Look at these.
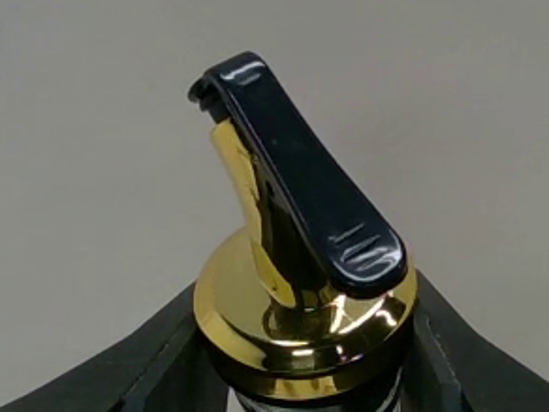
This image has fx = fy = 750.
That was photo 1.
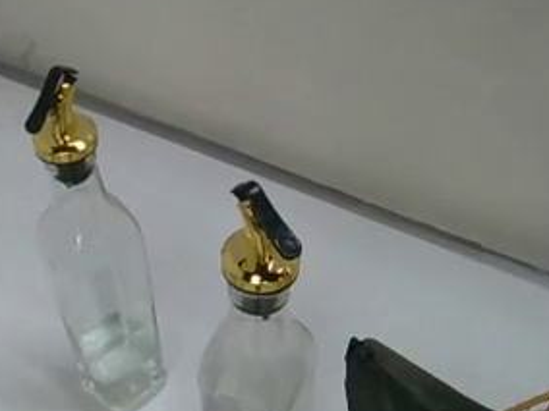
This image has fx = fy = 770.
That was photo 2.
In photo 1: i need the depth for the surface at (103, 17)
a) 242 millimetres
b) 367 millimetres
b) 367 millimetres

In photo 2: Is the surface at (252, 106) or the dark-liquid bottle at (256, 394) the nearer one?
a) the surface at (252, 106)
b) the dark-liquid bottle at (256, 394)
b) the dark-liquid bottle at (256, 394)

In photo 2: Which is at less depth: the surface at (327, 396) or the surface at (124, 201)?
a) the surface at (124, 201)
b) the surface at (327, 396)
b) the surface at (327, 396)

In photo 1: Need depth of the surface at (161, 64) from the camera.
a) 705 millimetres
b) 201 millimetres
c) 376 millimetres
c) 376 millimetres

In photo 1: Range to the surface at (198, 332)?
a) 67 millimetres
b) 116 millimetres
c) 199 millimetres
b) 116 millimetres

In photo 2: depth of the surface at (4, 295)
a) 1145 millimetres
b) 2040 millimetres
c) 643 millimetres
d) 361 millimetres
c) 643 millimetres

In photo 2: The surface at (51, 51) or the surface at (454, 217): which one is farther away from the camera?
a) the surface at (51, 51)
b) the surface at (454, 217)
a) the surface at (51, 51)

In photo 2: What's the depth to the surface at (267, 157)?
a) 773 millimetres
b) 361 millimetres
a) 773 millimetres

